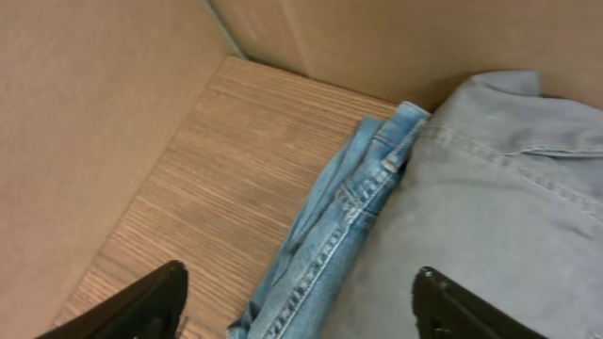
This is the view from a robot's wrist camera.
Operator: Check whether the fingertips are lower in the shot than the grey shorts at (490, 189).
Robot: yes
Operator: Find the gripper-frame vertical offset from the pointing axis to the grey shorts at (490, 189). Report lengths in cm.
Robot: 2.5 centimetres down
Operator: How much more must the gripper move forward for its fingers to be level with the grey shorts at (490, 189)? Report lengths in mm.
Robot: roughly 100 millimetres
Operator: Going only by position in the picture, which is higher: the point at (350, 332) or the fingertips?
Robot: the fingertips
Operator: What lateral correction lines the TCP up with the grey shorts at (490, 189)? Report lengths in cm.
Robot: 12.2 centimetres right
